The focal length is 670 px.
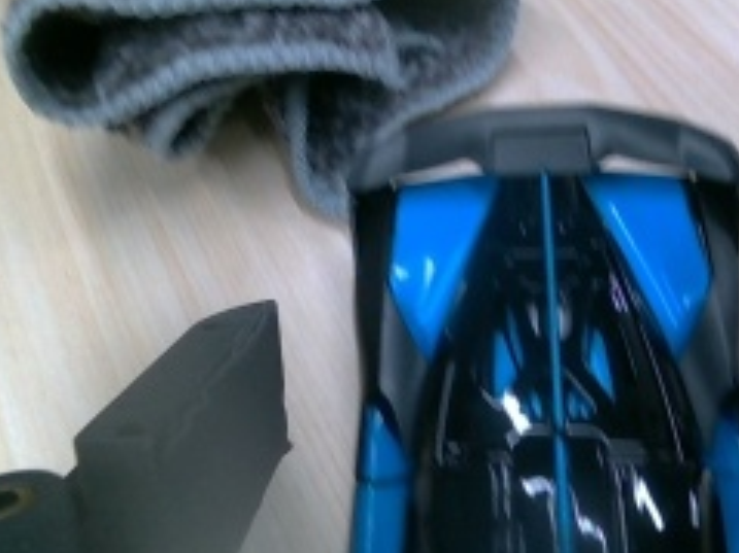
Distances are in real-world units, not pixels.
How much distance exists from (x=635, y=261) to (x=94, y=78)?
0.356ft

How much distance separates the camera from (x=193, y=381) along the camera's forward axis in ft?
0.238

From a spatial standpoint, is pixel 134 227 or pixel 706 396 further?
pixel 134 227

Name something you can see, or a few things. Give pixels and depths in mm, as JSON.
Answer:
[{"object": "car", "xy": [548, 393], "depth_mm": 95}, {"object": "cloth", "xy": [242, 23], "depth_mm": 137}]

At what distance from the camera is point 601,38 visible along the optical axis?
0.168 meters

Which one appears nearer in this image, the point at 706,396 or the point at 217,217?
the point at 706,396

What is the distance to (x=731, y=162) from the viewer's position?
0.350ft

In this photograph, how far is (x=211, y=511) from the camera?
0.234ft

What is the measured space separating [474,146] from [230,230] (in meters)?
0.066

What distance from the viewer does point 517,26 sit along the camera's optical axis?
174 millimetres

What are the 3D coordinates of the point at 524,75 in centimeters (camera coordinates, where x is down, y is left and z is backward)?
(-5.0, -3.9, -16.6)

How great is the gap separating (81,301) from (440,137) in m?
0.090

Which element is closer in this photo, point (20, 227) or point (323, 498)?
point (323, 498)

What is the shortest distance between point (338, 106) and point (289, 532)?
9.6 centimetres

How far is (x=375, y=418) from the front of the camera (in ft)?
0.349

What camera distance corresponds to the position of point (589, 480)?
0.282 ft

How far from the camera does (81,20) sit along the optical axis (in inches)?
5.68

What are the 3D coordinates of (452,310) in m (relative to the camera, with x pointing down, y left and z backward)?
(0.006, -0.014, -0.108)
